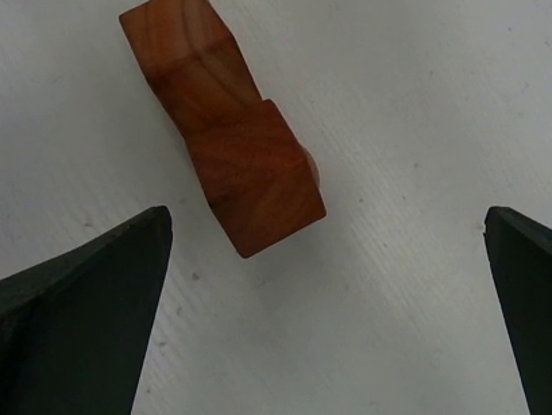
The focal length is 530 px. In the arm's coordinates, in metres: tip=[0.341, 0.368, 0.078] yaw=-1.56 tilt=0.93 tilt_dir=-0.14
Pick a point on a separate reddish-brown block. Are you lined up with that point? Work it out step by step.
Separate reddish-brown block: pixel (255, 171)
Spot straight below the gripper: (326, 203)
Error right in the image ~ -0.021 m
Error up in the image ~ 0.010 m
Image right, in the arm's axes = (cos(yaw), sin(yaw)) = (cos(-1.56), sin(-1.56)) = (0.011, -1.000)
Image up, in the arm's axes = (-sin(yaw), cos(yaw)) = (1.000, 0.011)
Move = error right * image right + error up * image up = -0.021 * (0.011, -1.000) + 0.010 * (1.000, 0.011) = (0.010, 0.021) m
Target = tip + move = (0.341, 0.368) + (0.010, 0.021) = (0.351, 0.389) m
Length of the move = sqrt(0.010**2 + 0.021**2) = 0.023 m
Lined up (within 0.02 m)? 0.023 >= 0.02, so no
